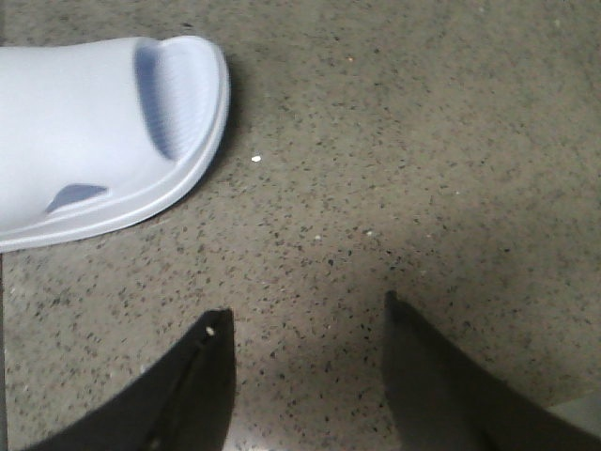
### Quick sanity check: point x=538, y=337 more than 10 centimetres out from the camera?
yes

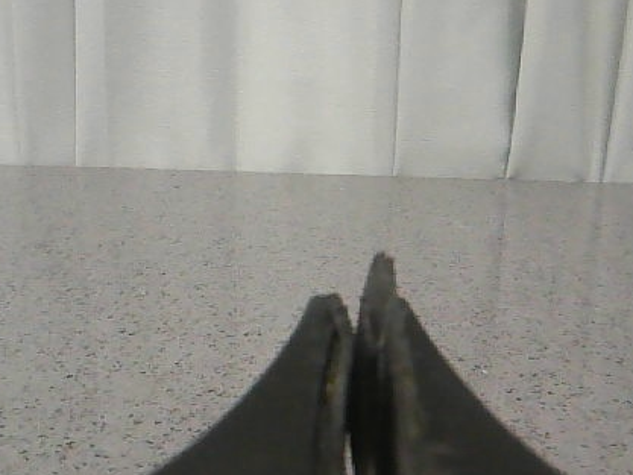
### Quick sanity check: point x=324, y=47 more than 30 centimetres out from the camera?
yes

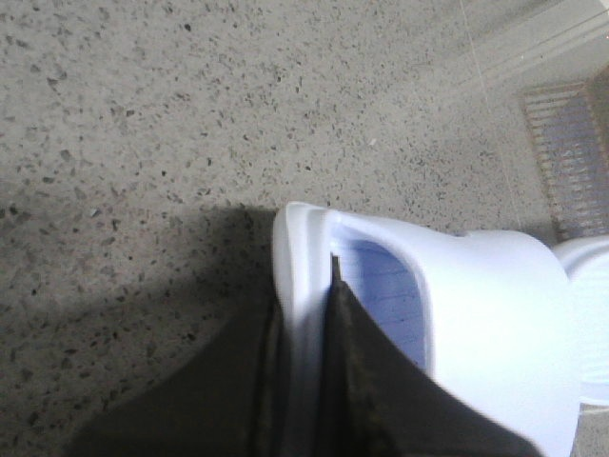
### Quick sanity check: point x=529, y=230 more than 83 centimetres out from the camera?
no

